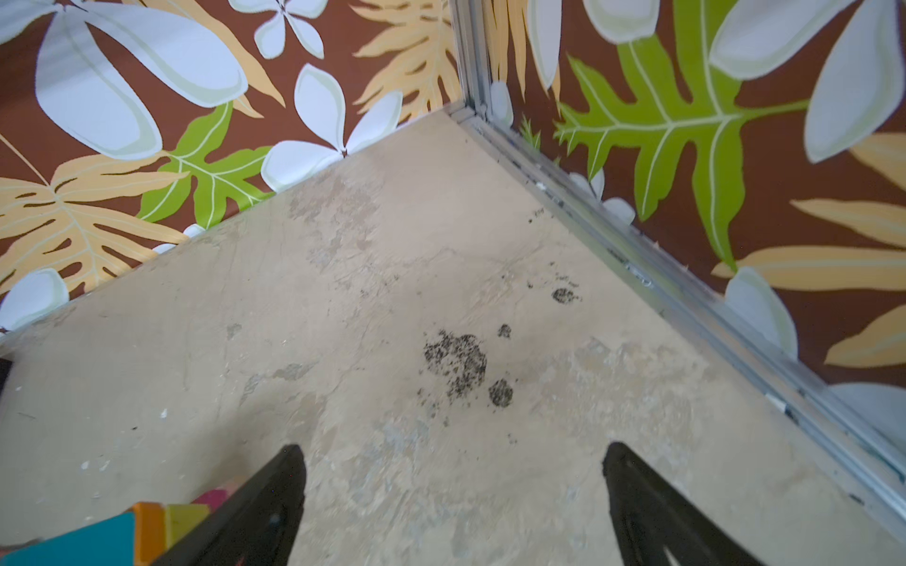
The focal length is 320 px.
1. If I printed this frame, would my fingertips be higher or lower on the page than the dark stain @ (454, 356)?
In the frame, the fingertips appear lower than the dark stain @ (454, 356).
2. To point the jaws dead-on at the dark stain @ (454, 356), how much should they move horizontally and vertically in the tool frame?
You'd move 5 mm to the right and 86 mm down.
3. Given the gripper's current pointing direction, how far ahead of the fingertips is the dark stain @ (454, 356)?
Close to 150 mm.
